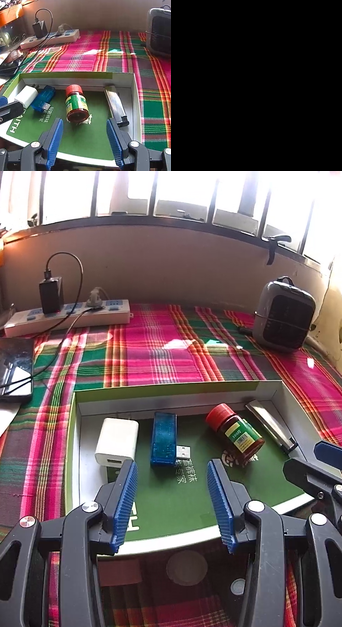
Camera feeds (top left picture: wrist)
(1) The bottle at (77,104): how long in inches? Digits only.
Solution: 2.4
(2) Say the depth of the small heater at (167,33). Report lengths in inches. Digits only.
Solution: 8.9
(3) What does the bottle at (77,104) measure across in inches? Digits only.
Solution: 1.2
(4) How distant is the small heater at (167,33) from the bottle at (77,104) in inches? Digits only.
Solution: 11.2
(5) How far from the camera would you say the metal harmonica at (114,103) is in inches? Digits only.
Solution: 7.2
